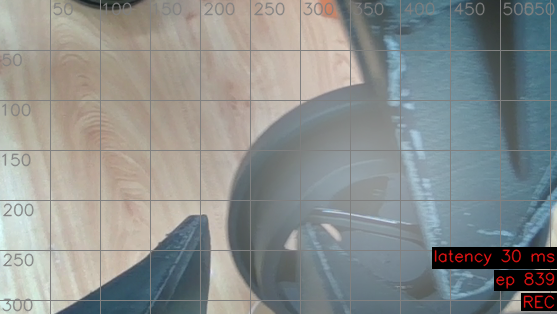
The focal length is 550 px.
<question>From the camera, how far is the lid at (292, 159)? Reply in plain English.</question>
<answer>From where the picture was taken, the lid at (292, 159) is about 5.6 in away.</answer>
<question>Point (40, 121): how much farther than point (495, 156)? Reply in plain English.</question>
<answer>Relative to point (495, 156), point (40, 121) is further back by 9.4 in.</answer>
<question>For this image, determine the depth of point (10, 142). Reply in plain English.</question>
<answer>The estimated depth of point (10, 142) from the camera is 13.5 in.</answer>
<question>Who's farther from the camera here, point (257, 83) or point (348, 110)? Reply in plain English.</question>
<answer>When point (257, 83) and point (348, 110) are compared by camera distance, the farther is point (257, 83).</answer>
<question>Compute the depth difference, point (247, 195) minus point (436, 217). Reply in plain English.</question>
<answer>With point (436, 217) set to zero depth, point (247, 195) sits at 1.2 in.</answer>
